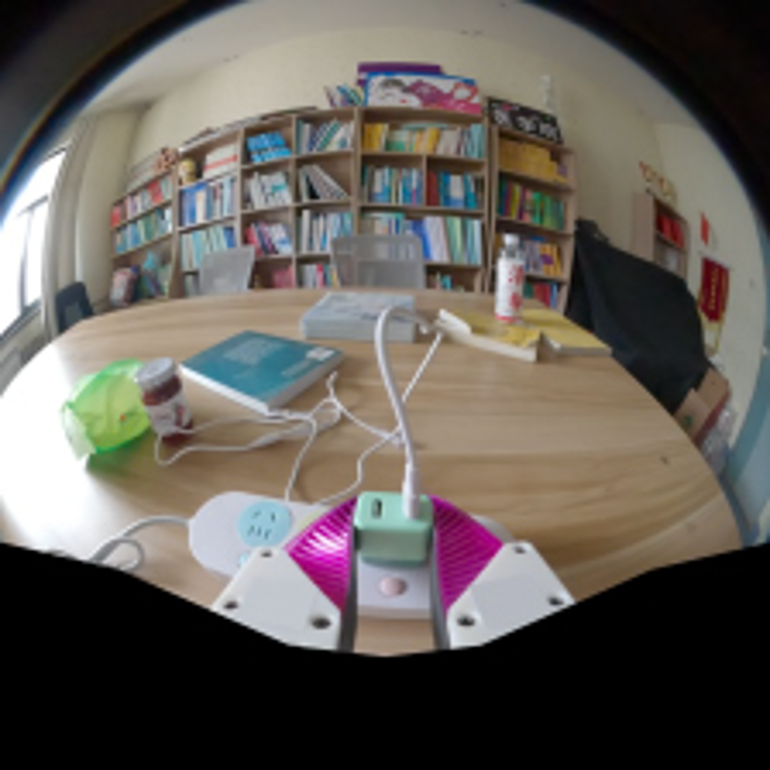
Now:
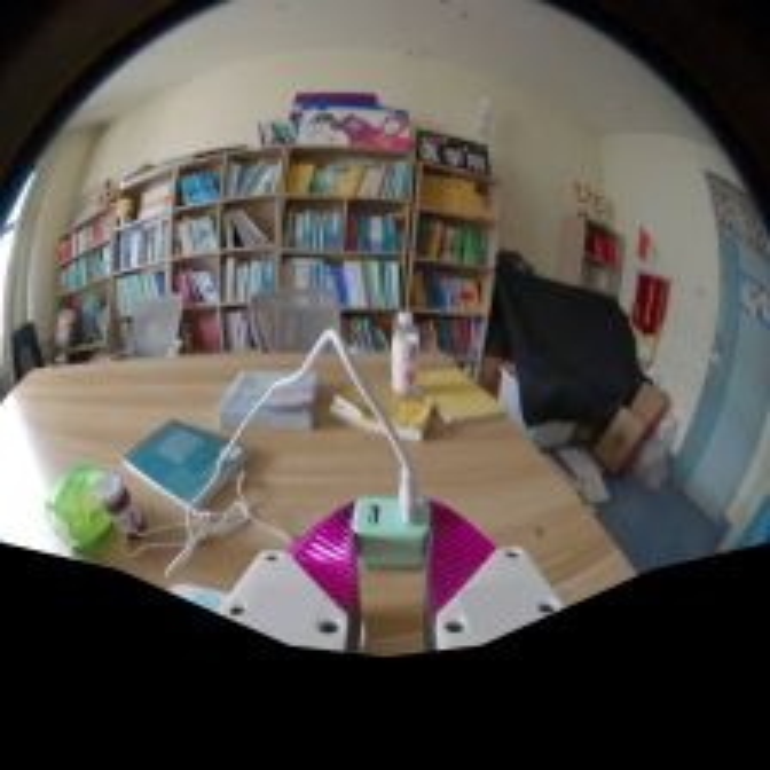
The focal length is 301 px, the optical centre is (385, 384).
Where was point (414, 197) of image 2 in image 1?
[492, 159]
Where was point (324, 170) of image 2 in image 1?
[399, 129]
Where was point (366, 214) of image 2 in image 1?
[445, 172]
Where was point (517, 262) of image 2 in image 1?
[593, 231]
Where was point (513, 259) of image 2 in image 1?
[590, 228]
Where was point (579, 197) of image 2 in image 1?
[645, 176]
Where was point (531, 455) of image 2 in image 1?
[639, 391]
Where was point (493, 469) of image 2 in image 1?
[609, 395]
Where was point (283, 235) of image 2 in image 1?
[361, 189]
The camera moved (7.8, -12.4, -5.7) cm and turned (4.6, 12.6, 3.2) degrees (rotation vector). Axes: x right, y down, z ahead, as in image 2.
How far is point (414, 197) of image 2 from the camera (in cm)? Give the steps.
Same point in image 1: (492, 159)
Lens distortion: too large to triangulate
Estimated depth ≈ 168.4 cm
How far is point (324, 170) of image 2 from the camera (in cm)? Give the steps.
Same point in image 1: (399, 129)
Lens distortion: too large to triangulate
Estimated depth ≈ 154.9 cm
